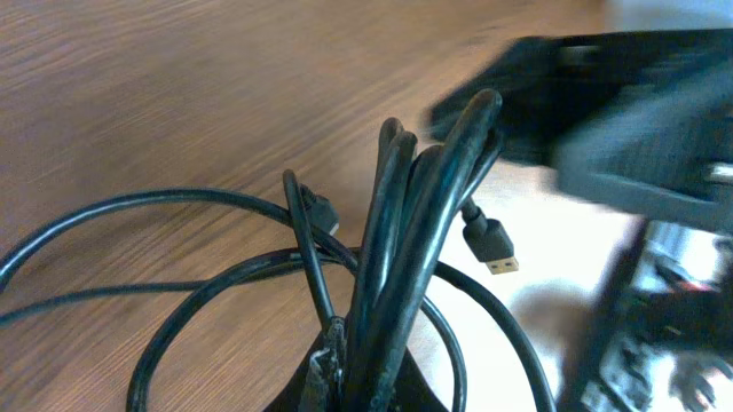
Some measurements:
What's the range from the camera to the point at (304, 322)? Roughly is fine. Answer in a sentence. The depth of the point at (304, 322) is 283 mm.
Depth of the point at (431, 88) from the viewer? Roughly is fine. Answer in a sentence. The depth of the point at (431, 88) is 412 mm.
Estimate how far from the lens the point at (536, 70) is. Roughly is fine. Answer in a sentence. The camera sees the point at (536, 70) at a depth of 185 mm.
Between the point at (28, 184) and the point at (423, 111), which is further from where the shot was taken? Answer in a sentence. Of the point at (423, 111) and the point at (28, 184), the camera is farther from the point at (423, 111).
